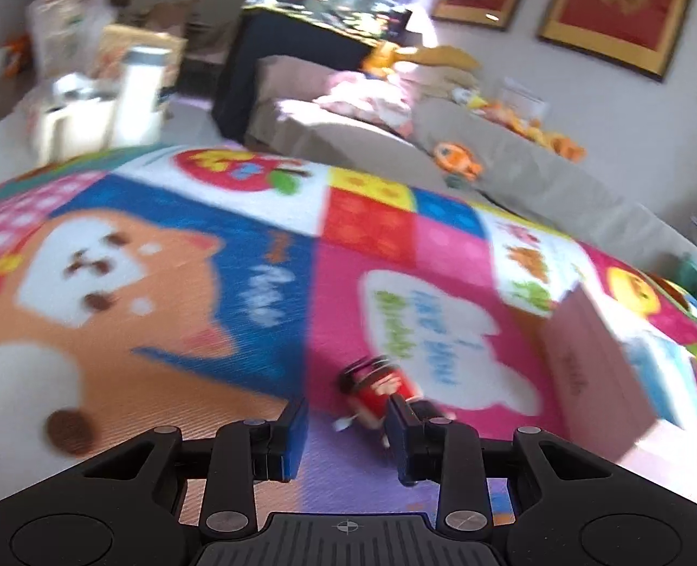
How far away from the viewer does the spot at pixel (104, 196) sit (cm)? 26.5
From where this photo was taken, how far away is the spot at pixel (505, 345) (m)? 0.309
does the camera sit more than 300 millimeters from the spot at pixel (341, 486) No
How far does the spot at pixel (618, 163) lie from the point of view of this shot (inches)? 48.2
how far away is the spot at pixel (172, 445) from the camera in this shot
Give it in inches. 3.1
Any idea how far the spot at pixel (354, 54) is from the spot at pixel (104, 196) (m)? 2.238
